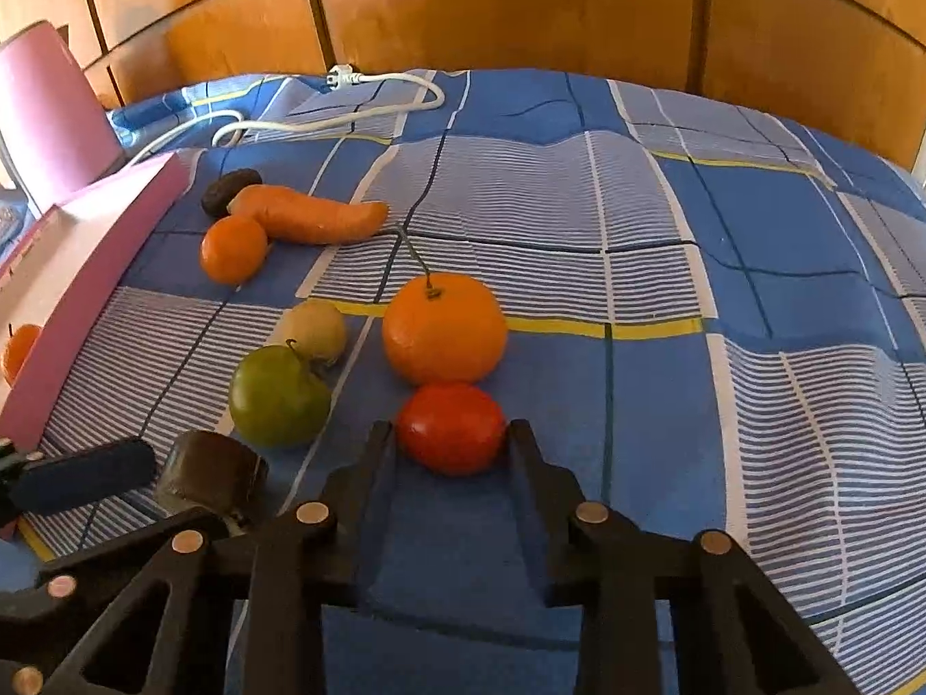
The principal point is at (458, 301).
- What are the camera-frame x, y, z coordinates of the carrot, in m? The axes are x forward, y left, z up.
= (0.197, 0.078, 0.051)
